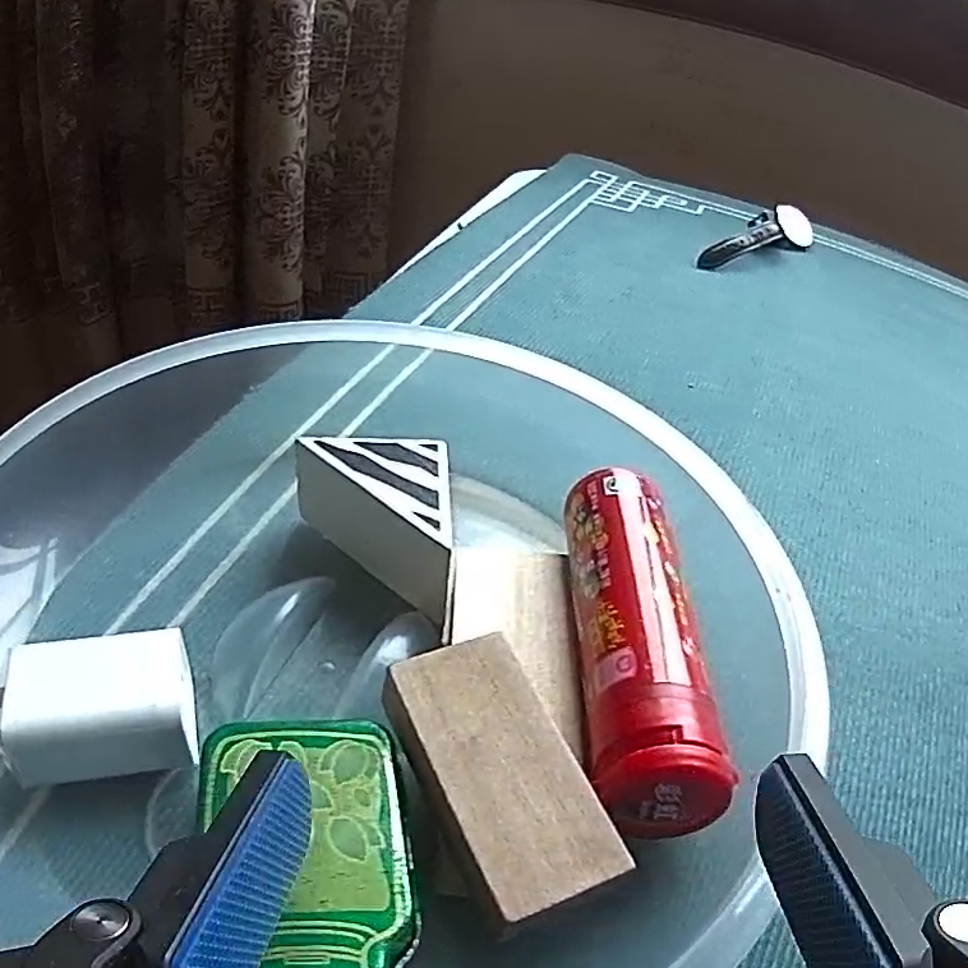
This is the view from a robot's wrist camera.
[INFO] the red can at column 642, row 654 width: 2.7 cm.
[INFO] real distance the wooden block at column 508, row 794 to the green tin at column 342, row 877: 3.4 cm.
[INFO] far object the red can at column 642, row 654 vs the striped wedge at column 374, row 507: The striped wedge.
[INFO] spatial distance the white charger at column 100, row 705 to the striped wedge at column 374, row 507: 8.2 cm.
